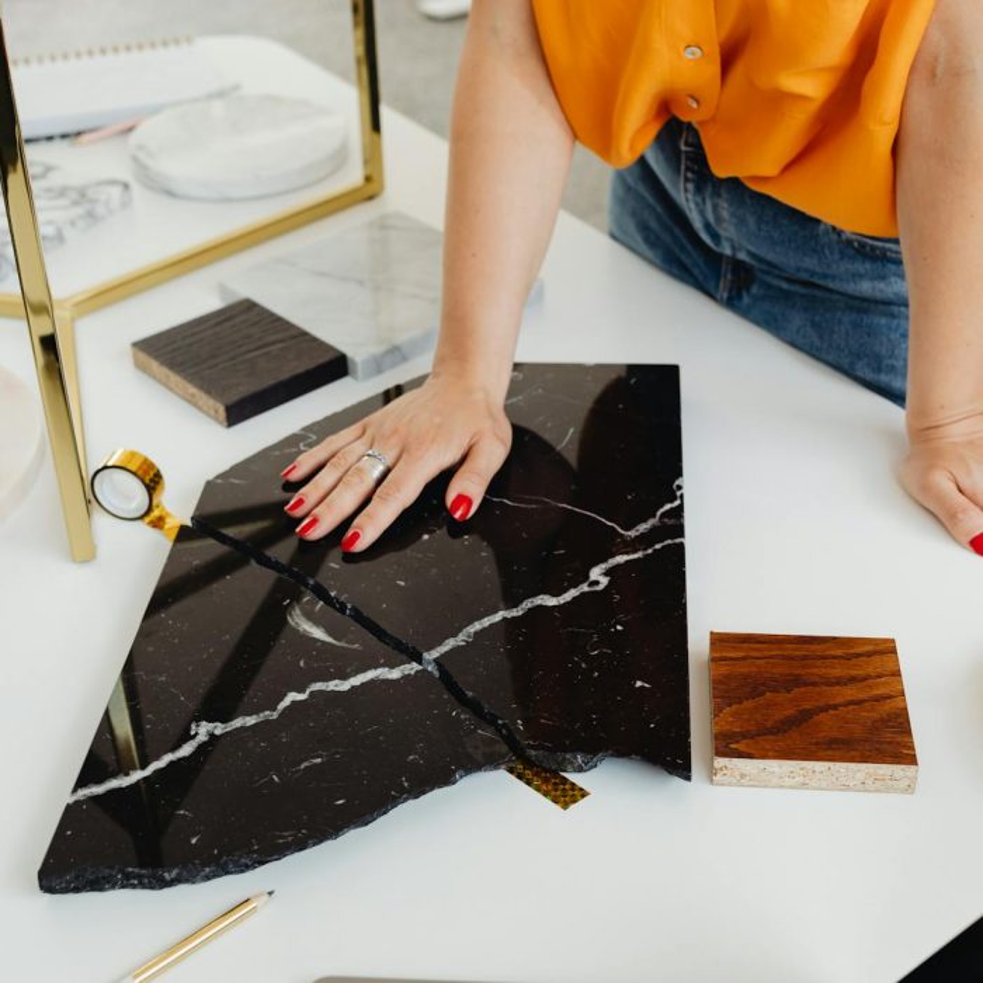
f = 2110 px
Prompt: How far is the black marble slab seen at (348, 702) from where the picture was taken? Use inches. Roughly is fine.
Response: 48 in

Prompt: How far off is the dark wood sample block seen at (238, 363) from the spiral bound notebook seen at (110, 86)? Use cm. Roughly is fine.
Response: 47 cm

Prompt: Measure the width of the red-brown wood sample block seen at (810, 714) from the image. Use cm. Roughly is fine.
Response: 9 cm

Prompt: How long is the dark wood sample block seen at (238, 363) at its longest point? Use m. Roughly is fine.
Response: 0.15 m

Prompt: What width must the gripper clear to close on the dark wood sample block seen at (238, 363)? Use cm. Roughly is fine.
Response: 9 cm

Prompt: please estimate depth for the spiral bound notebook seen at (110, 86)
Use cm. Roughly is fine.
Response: 185 cm

